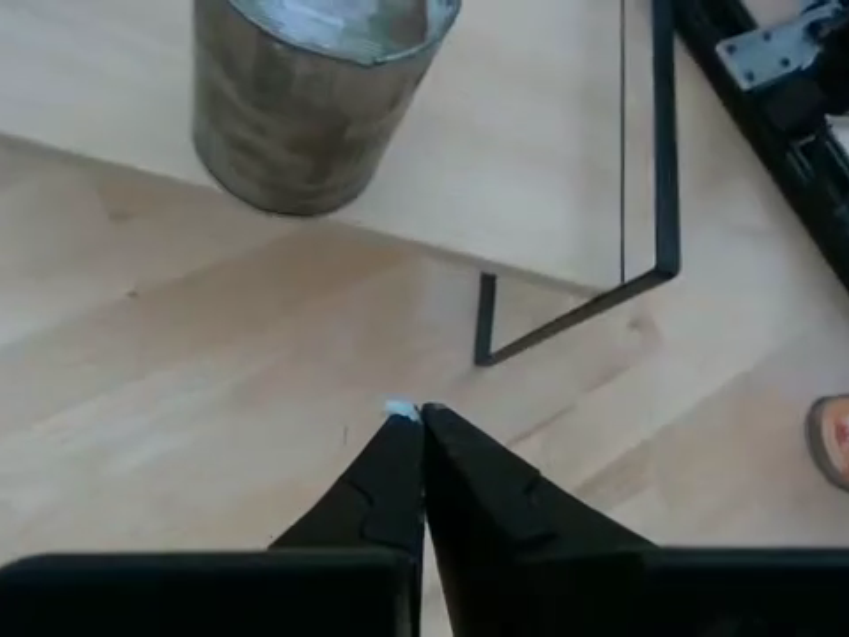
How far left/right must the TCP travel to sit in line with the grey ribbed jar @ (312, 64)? From here, 0.9 in to the left.
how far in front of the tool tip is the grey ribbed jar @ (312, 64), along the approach Roughly 2.7 in ahead of the tips.
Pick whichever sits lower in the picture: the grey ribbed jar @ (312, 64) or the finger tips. In the picture, the finger tips appear lower than the grey ribbed jar @ (312, 64).
